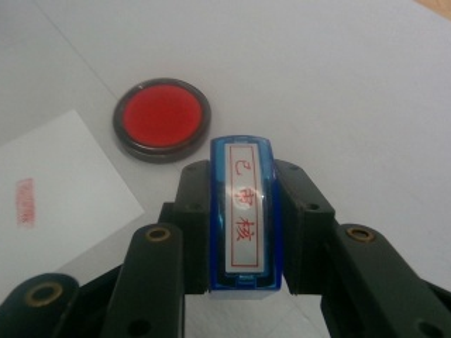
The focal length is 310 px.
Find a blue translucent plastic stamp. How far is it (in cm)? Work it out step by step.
Pixel: (244, 203)
Opposite edges: (245, 137), (245, 289)
Apparent size = 289 - 137 = 152 px
True size: about 4.7 cm
Depth = focal length * true size / apparent size = 310 * 4.7 / 152 = 9.6 cm
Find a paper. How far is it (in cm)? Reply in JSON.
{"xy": [14, 213], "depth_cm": 19.3}
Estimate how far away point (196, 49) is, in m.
0.267
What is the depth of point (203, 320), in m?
0.164
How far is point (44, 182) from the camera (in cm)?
20.3
